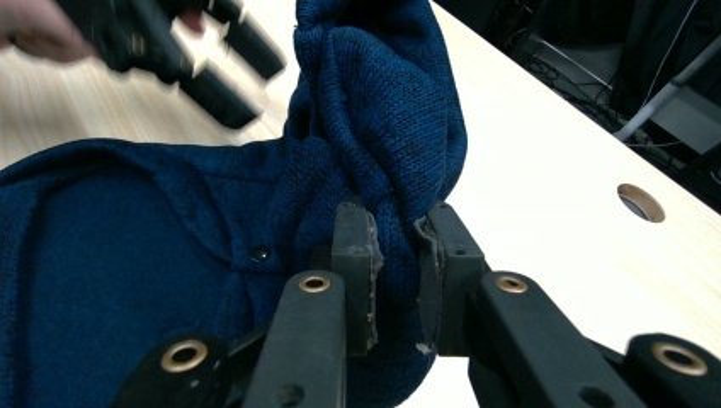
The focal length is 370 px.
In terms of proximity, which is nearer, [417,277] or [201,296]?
[417,277]

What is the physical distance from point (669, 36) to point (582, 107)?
1.449 feet

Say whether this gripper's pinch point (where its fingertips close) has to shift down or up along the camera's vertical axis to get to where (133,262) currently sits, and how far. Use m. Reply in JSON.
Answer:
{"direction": "down", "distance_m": 0.023}

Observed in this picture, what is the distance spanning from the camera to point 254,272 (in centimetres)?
19.5

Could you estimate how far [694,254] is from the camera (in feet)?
1.111

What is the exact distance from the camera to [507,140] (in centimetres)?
37.8

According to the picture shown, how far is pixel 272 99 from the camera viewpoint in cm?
32.4

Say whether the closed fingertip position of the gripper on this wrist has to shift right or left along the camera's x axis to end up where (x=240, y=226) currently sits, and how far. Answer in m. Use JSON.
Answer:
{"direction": "left", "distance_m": 0.079}

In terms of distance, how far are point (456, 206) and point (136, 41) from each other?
0.773 feet

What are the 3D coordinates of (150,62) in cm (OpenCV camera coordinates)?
(-9.3, -6.4, 16.4)

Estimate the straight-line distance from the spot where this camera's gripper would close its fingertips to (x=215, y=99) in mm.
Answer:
132

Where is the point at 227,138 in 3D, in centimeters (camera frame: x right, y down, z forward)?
(-10.0, -5.1, 27.9)

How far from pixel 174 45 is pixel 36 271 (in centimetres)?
13.0

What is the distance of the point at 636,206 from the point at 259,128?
0.388 m

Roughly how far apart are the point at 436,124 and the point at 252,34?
0.599ft

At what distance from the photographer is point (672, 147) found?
5.470ft

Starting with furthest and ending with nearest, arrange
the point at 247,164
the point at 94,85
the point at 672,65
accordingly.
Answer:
the point at 672,65, the point at 94,85, the point at 247,164

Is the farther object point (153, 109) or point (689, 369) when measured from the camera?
point (153, 109)

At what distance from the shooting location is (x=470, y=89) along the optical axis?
0.423 meters

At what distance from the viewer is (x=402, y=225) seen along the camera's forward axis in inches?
3.74

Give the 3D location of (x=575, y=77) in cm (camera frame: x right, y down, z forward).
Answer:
(120.5, -71.1, 203.7)

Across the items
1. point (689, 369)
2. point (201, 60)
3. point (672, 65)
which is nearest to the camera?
point (689, 369)

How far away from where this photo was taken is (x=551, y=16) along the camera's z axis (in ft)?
6.241

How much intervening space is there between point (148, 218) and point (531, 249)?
0.887ft

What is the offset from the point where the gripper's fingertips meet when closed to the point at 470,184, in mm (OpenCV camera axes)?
(87, -26, 207)

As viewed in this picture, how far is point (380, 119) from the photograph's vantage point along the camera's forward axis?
0.313 ft
